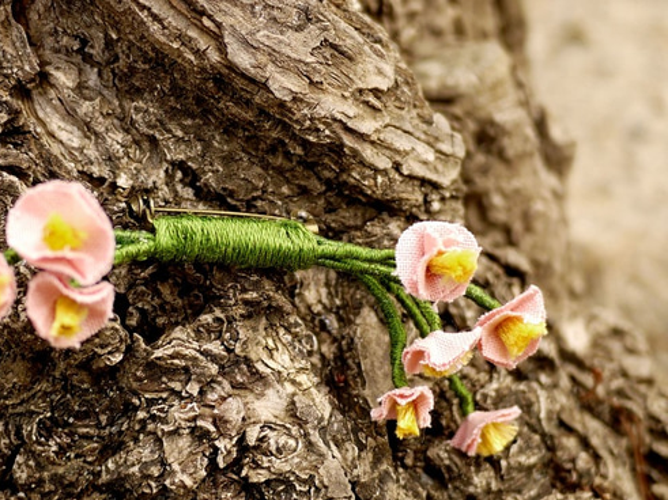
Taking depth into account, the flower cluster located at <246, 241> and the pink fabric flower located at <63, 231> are 4.1 cm apart.
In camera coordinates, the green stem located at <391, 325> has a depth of 23.6 cm.
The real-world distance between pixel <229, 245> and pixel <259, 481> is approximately 4.5 cm.
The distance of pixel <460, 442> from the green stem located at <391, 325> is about 2.9 cm.
